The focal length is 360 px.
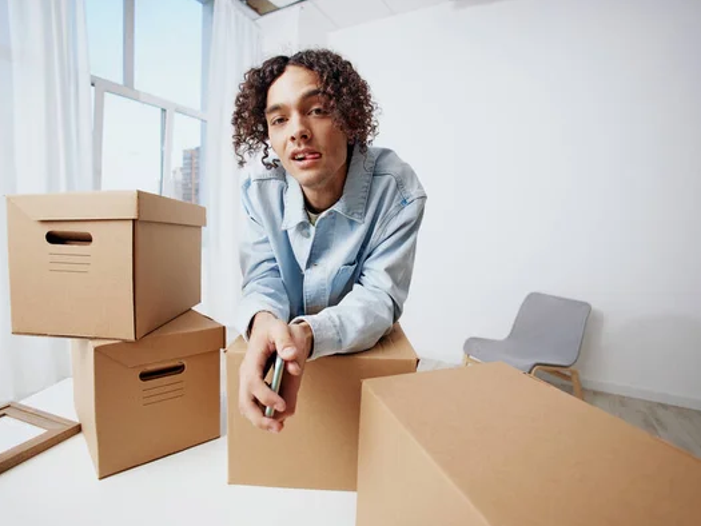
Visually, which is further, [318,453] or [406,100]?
[406,100]

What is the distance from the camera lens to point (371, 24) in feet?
8.68

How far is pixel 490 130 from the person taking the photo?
7.71ft

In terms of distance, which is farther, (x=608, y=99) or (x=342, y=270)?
(x=608, y=99)

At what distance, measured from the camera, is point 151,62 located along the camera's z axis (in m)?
2.21

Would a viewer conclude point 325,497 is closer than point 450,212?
Yes

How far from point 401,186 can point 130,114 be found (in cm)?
215

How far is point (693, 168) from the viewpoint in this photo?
1.98m

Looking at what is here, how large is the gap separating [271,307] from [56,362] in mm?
1627

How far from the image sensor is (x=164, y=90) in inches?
91.6

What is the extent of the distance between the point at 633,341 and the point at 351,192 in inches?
86.2

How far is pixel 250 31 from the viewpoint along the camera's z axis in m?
2.80

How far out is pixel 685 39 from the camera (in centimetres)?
196

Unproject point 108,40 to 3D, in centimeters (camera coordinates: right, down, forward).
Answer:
(-136, -124, 194)

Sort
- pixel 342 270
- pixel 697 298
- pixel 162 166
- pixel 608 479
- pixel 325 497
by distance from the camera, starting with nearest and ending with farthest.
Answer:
pixel 608 479 → pixel 325 497 → pixel 342 270 → pixel 697 298 → pixel 162 166

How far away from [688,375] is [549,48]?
198 centimetres

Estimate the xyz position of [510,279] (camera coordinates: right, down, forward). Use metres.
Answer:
(1.02, 0.11, 2.36)

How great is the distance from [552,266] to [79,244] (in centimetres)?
237

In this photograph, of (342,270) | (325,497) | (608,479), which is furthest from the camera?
(342,270)

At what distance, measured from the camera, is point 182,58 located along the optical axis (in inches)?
96.9

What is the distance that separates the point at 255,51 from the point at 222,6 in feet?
1.44

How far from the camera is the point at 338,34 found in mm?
2795

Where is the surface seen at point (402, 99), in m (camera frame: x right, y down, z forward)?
(0.36, -1.16, 2.58)
